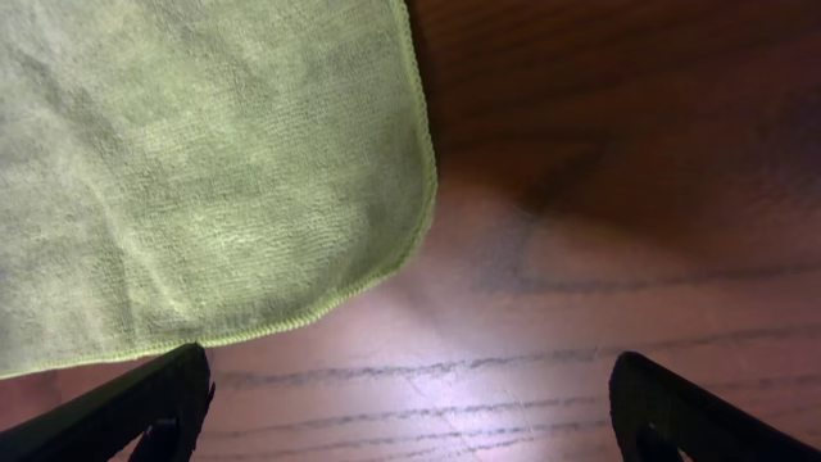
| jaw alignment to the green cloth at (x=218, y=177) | left by 7.6 centimetres, up by 2.1 centimetres |
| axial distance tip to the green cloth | 8.8 centimetres |
